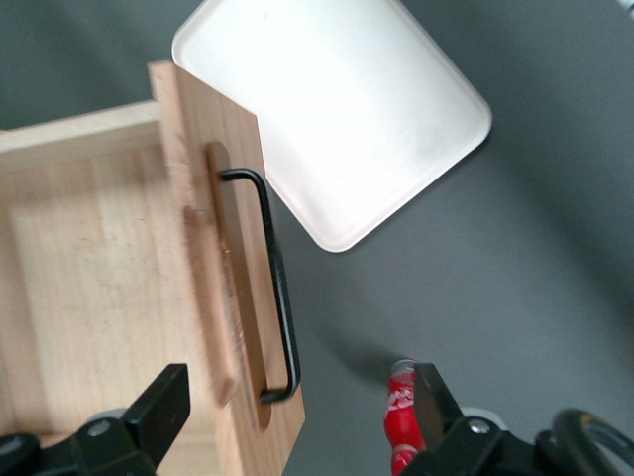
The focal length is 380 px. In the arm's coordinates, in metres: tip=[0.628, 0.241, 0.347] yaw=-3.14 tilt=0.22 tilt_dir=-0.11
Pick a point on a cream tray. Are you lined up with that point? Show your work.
Cream tray: at (327, 109)
Where the gripper would land: (374, 249)
Gap right in the image ≈ -0.061 m
Gap up in the image ≈ 0.184 m
Image right, in the arm's axes = (cos(yaw), sin(yaw)) = (cos(-3.14), sin(-3.14)) = (-1.000, -0.002)
Image up, in the arm's axes = (-sin(yaw), cos(yaw)) = (0.002, -1.000)
Move = gap right · image right + gap up · image up = -0.061 · (-1.000, -0.002) + 0.184 · (0.002, -1.000) = (0.061, -0.184) m
Target = tip + move = (0.628, 0.241) + (0.061, -0.184) = (0.689, 0.057) m
Length of the move = √(0.061² + (-0.184)²) = 0.194 m
Lined up (within 0.02 m)? 0.194 ≥ 0.02, so no
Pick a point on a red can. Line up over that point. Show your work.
Red can: at (401, 421)
Where the gripper would land: (374, 249)
Gap right in the image ≈ 0.038 m
Gap up in the image ≈ -0.165 m
Image right, in the arm's axes = (cos(yaw), sin(yaw)) = (cos(-3.14), sin(-3.14)) = (-1.000, -0.002)
Image up, in the arm's axes = (-sin(yaw), cos(yaw)) = (0.002, -1.000)
Move = gap right · image right + gap up · image up = 0.038 · (-1.000, -0.002) + (-0.165) · (0.002, -1.000) = (-0.038, 0.165) m
Target = tip + move = (0.628, 0.241) + (-0.038, 0.165) = (0.590, 0.406) m
Length of the move = √((-0.038)² + 0.165²) = 0.169 m
Lined up to begin with (within 0.02 m)? 0.169 ≥ 0.02, so no
